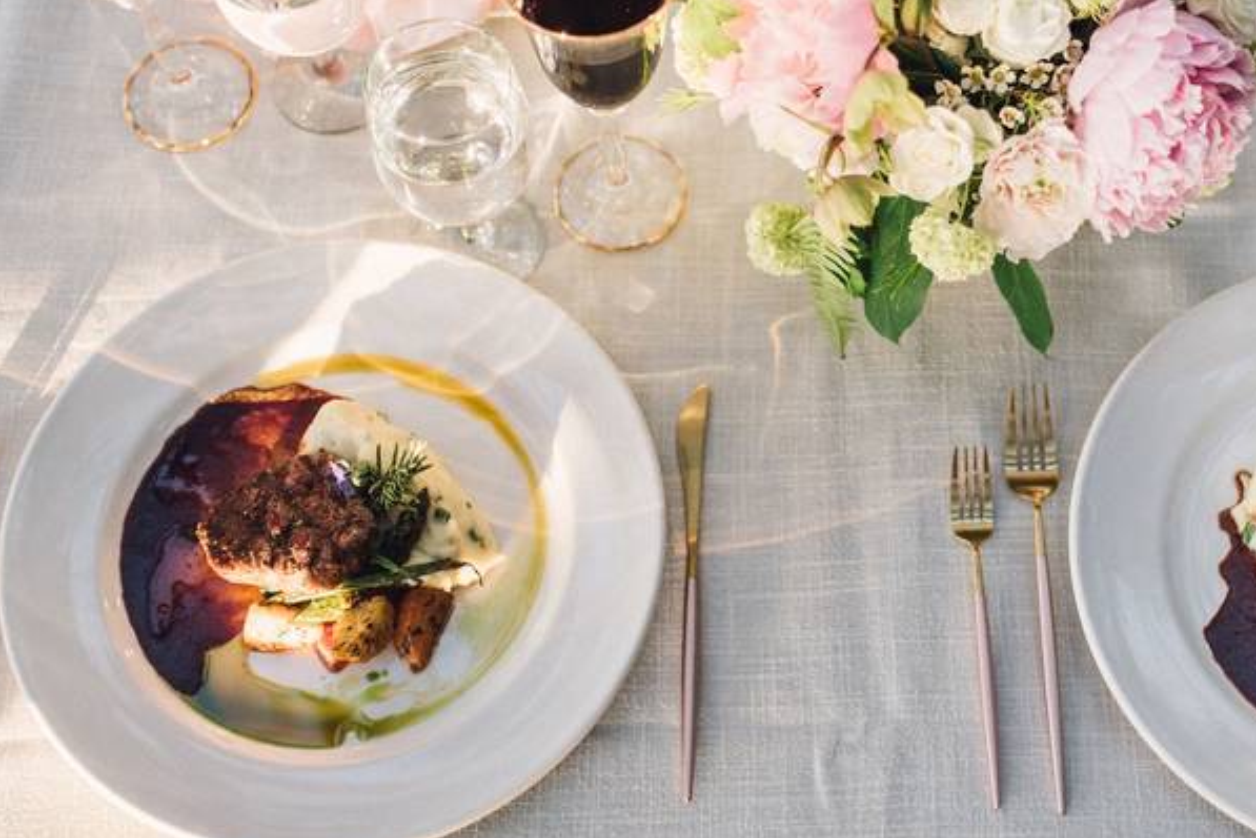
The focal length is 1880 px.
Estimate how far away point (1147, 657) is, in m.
0.82
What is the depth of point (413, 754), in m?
0.80
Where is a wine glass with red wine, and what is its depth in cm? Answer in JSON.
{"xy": [600, 41], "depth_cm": 79.9}
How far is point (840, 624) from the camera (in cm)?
85.1
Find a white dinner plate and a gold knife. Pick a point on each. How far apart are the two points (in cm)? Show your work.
White dinner plate: at (242, 348), depth ≈ 86.9 cm
Gold knife: at (689, 559), depth ≈ 85.2 cm
Offset in the image plane ≈ 22.9 cm
Depth offset = 86.9 − 85.2 = 1.7 cm
Distance = √(offset in the image plane² + depth offset²) = √(22.9² + 1.7²) = 23.0 cm
